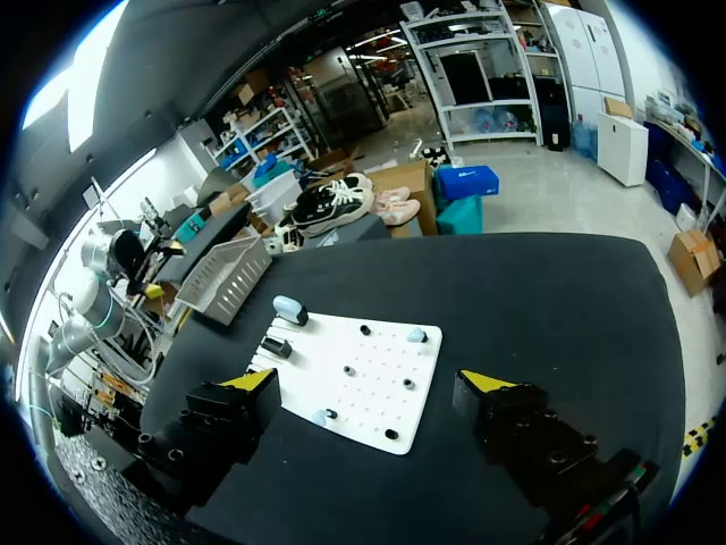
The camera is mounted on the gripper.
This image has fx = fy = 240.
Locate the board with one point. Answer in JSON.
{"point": [363, 376]}
